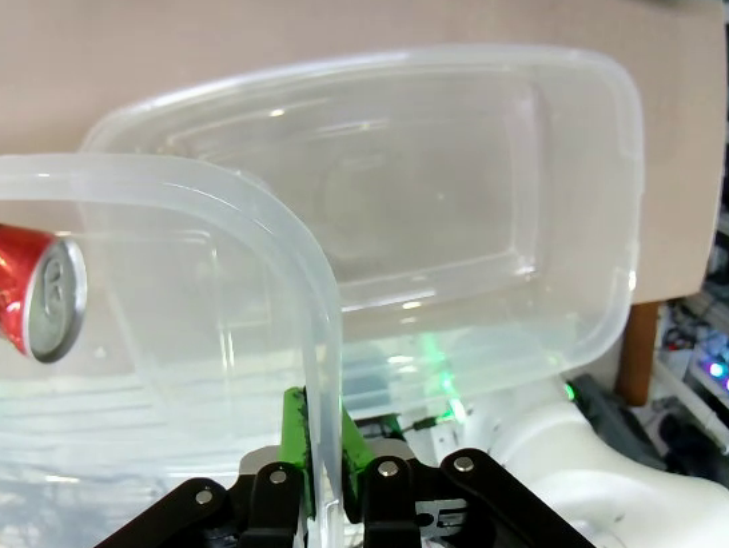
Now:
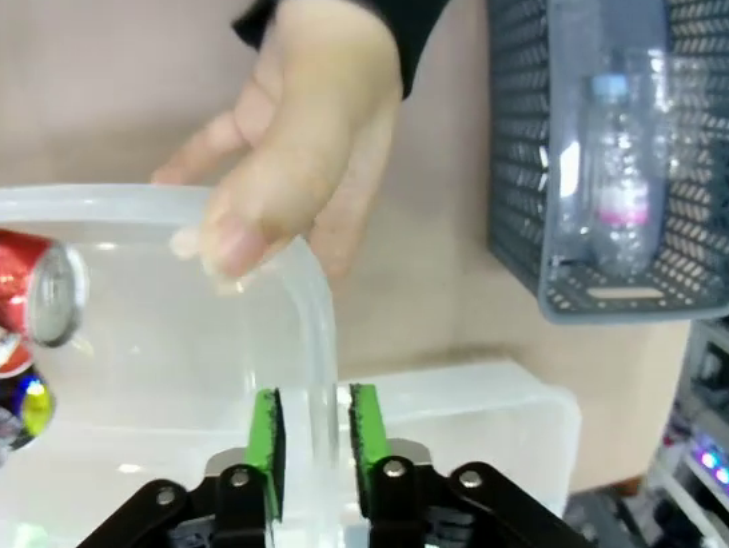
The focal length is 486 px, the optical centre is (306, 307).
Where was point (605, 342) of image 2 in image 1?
[639, 82]
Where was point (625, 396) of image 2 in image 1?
[671, 165]
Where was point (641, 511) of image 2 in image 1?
[649, 424]
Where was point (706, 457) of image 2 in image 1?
[715, 367]
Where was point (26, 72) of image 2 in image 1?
out of view
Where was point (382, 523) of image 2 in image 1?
on the gripper
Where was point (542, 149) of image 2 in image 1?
out of view
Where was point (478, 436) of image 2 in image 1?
[502, 190]
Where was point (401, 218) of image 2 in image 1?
out of view
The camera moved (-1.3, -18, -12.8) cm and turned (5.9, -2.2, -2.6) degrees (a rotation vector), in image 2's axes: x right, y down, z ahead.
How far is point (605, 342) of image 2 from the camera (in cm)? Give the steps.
Match in image 1: (639, 82)
Lens distortion: too large to triangulate
Estimated depth ≈ 44.0 cm
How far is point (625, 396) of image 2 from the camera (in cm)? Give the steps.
Match in image 1: (671, 165)
Lens distortion: too large to triangulate
Estimated depth ≈ 46.4 cm
